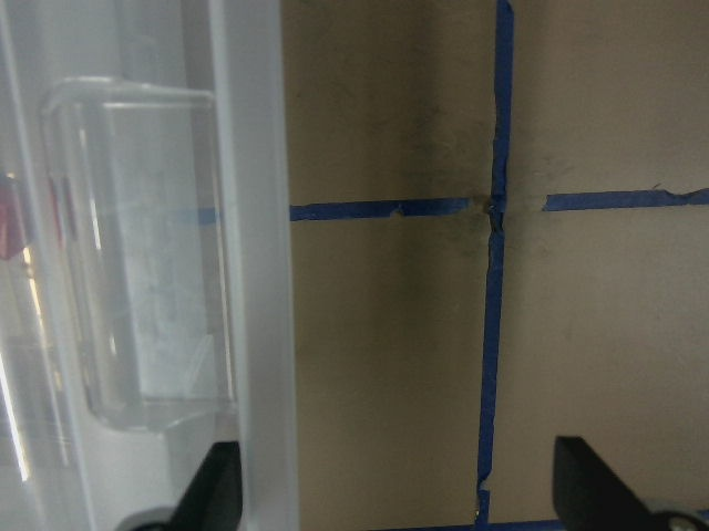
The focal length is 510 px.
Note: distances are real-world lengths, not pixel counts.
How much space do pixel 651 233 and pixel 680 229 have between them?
0.018 metres

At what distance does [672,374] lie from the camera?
340 millimetres

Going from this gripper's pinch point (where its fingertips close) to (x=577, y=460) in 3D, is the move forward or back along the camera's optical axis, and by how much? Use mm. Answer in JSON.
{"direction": "back", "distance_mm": 30}

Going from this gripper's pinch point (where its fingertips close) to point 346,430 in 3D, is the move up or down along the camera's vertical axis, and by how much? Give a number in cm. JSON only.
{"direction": "down", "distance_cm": 5.4}

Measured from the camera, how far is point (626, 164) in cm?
30.1

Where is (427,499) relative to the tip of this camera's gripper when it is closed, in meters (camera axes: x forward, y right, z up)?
(0.202, 0.036, -0.108)

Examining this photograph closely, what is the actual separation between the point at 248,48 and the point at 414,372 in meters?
0.254

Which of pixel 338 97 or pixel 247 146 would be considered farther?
pixel 338 97

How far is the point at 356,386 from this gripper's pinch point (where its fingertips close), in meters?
0.178

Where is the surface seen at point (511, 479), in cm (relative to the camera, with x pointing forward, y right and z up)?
(35.9, 10.5, -15.3)

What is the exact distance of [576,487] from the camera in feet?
0.428

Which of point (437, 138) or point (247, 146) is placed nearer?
point (247, 146)

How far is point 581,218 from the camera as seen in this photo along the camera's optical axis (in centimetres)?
30.9

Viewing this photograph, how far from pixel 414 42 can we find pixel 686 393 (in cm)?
29.0

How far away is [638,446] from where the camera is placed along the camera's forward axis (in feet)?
1.165

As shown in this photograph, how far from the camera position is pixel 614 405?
345 millimetres

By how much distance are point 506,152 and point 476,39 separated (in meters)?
0.064

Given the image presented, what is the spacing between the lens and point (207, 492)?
117mm

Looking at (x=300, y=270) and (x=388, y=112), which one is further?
(x=300, y=270)

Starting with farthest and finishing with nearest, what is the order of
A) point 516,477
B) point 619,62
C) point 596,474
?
point 516,477 → point 619,62 → point 596,474

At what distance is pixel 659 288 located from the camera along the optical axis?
32.3 centimetres

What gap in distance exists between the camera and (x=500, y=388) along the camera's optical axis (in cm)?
33.9

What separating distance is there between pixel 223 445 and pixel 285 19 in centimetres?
22.5

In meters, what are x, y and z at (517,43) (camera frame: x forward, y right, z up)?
(0.281, 0.086, 0.120)

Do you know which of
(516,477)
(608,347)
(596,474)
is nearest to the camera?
(596,474)

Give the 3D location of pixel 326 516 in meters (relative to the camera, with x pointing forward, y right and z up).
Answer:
(0.362, -0.025, -0.180)

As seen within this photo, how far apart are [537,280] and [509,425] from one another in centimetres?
10.4
